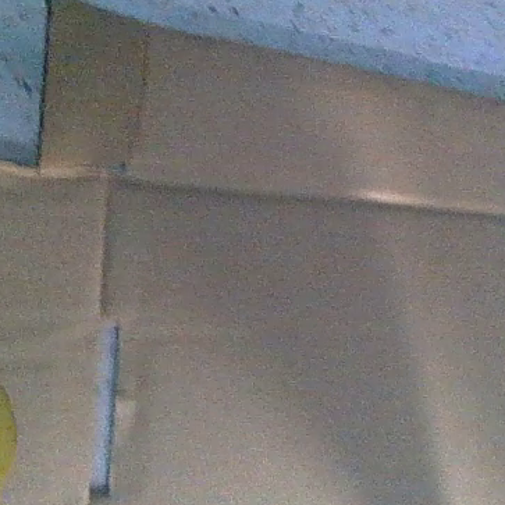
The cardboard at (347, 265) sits twenty-two centimetres from the camera.
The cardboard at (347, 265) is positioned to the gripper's right.
